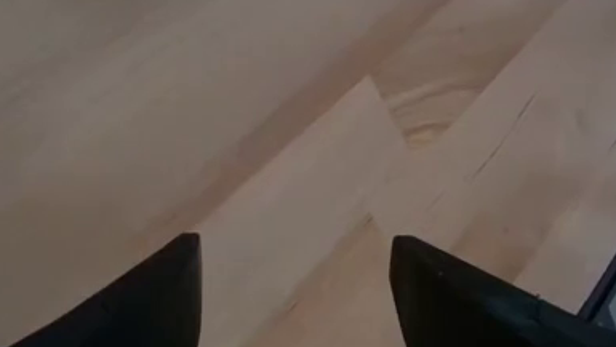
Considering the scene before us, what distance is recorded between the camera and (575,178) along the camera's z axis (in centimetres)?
30.9

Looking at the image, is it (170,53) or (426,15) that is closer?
(170,53)

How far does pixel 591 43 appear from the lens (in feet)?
1.036

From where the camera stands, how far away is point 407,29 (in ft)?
0.757

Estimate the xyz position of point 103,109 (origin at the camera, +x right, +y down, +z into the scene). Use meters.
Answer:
(-0.064, -0.020, 0.156)

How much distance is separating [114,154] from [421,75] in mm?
141

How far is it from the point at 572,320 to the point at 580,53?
0.279 metres

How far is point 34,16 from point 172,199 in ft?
0.228

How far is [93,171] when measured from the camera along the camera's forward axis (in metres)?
0.155

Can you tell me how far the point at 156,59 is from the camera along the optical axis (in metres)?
0.166

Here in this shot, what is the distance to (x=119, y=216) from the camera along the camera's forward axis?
6.30 inches

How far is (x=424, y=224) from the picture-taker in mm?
240

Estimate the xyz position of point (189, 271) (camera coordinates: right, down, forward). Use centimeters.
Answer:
(-2.1, 1.7, 8.8)

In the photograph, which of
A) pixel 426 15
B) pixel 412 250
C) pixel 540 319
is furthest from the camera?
pixel 426 15

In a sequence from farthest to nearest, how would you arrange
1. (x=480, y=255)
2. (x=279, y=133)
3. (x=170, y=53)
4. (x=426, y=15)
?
(x=480, y=255) > (x=426, y=15) > (x=279, y=133) > (x=170, y=53)

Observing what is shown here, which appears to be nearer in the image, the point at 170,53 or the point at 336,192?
the point at 170,53

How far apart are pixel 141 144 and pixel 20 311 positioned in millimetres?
62

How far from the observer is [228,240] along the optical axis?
183 millimetres

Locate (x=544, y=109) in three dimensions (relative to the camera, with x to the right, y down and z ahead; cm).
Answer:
(12.6, -3.5, 29.1)

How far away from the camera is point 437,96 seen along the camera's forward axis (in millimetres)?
242

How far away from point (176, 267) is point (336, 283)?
135mm

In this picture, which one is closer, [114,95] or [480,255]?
[114,95]

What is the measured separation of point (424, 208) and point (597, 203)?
146 mm
